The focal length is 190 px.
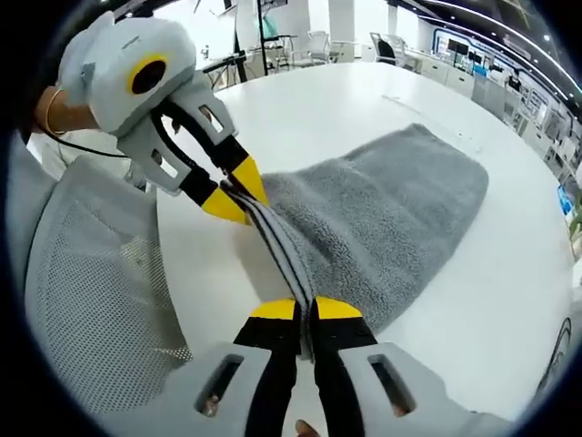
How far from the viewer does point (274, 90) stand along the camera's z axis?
0.483 m

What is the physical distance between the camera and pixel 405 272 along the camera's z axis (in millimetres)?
146

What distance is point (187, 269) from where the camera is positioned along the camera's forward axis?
0.592 feet

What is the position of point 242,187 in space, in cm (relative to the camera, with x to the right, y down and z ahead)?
(-4.8, -2.2, 15.3)

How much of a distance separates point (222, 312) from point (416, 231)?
8.02 inches

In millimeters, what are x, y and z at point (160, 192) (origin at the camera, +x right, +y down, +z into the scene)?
(-238, -35, 264)

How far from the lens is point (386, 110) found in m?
0.361

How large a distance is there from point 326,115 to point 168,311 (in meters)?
0.412

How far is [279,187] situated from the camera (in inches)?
8.10

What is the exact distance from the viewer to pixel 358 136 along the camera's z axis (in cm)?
29.6

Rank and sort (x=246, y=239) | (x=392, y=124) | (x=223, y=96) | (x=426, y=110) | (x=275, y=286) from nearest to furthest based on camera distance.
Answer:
(x=275, y=286), (x=246, y=239), (x=392, y=124), (x=426, y=110), (x=223, y=96)

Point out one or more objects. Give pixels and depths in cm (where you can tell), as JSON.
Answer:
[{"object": "mesh chair", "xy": [86, 283]}, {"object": "towel", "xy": [391, 214], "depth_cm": 18.0}]

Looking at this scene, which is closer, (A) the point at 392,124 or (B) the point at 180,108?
(B) the point at 180,108

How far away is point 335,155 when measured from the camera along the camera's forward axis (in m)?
0.268

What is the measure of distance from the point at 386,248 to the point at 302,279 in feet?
0.280

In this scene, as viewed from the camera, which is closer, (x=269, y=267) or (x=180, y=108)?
(x=180, y=108)

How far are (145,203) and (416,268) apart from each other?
0.376 metres

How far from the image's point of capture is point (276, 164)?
0.267 metres
